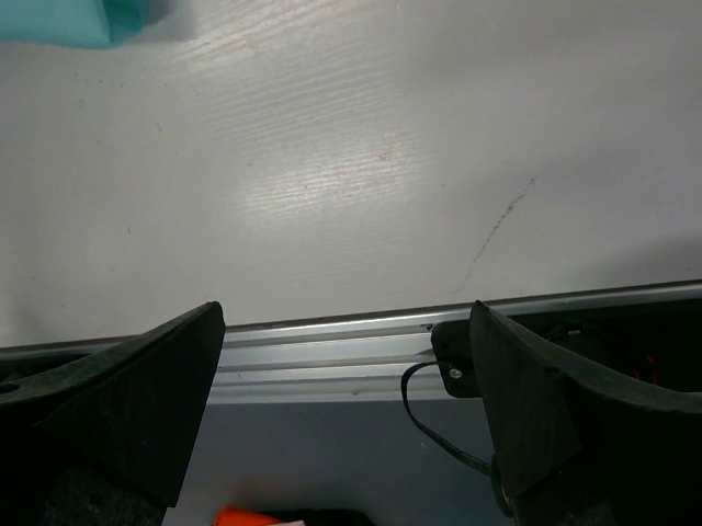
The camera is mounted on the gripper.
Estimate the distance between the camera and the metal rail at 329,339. About 373 mm
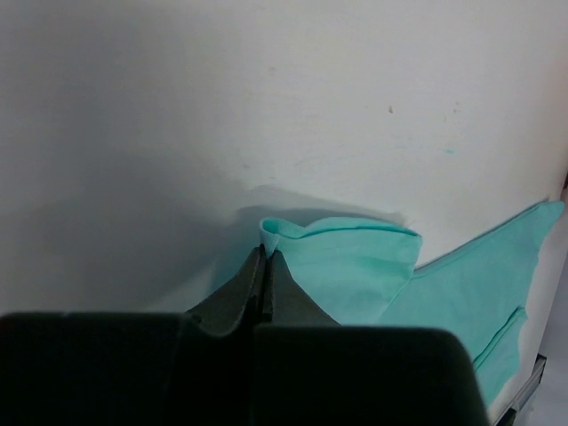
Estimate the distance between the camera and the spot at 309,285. About 198 mm
